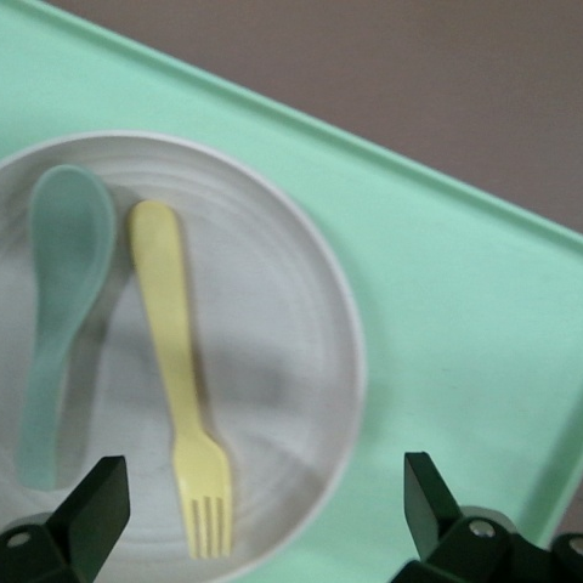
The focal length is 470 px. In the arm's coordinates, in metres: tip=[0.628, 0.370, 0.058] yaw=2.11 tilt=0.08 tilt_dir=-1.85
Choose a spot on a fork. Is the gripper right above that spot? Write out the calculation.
Fork: pixel (180, 364)
Spot straight below the gripper: (280, 414)
Offset right in the picture ≈ -0.044 m
Offset up in the picture ≈ 0.024 m
Picture right, in the arm's axes = (cos(yaw), sin(yaw)) = (cos(2.11), sin(2.11)) = (-0.513, 0.858)
Picture up, in the arm's axes = (-sin(yaw), cos(yaw)) = (-0.858, -0.513)
Move = offset right × picture right + offset up × picture up = -0.044 × (-0.513, 0.858) + 0.024 × (-0.858, -0.513) = (0.002, -0.050) m
Goal = tip + move = (0.628, 0.370) + (0.002, -0.050) = (0.630, 0.320) m
Length of the move = √(0.002² + (-0.050)²) = 0.050 m
Lined up (within 0.02 m)? 0.050 ≥ 0.02, so no
